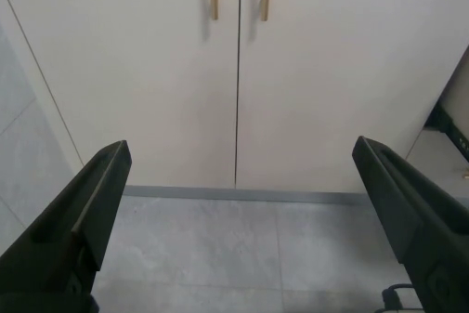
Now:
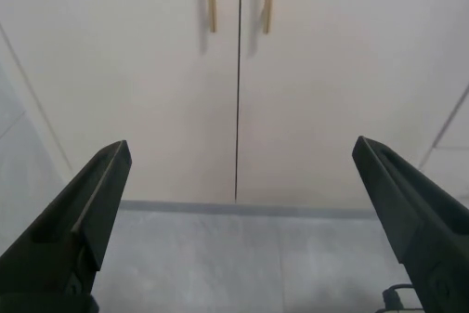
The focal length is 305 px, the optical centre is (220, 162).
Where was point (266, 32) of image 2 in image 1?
[264, 19]
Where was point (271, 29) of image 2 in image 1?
[269, 16]
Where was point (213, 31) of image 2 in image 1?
[215, 18]
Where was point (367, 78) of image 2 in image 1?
[359, 64]
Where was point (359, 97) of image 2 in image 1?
[352, 83]
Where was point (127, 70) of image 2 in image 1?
[133, 56]
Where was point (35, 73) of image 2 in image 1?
[46, 60]
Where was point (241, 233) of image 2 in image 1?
[240, 219]
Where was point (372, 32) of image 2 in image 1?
[363, 20]
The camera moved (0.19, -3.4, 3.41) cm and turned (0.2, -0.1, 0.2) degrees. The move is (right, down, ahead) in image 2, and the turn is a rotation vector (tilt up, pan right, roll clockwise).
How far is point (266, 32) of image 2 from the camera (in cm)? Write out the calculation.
Match in image 1: (264, 19)
Lens distortion: small
With the camera's turn undone = (264, 19) rotated by (-0.2, 0.1, -0.2) degrees = (264, 20)
Disparity in y = 20 - 32 = -12 px
Pixels from centre = 20 - 162 = -142 px
Depth = (focal length × move down - pixels from centre × move ahead) / disparity = (305 × (-3.4) - (-142) × 3.41) / (-12) = (-1037 - (-484.22)) / (-12) = -552.78 / (-12) = 46.1 cm
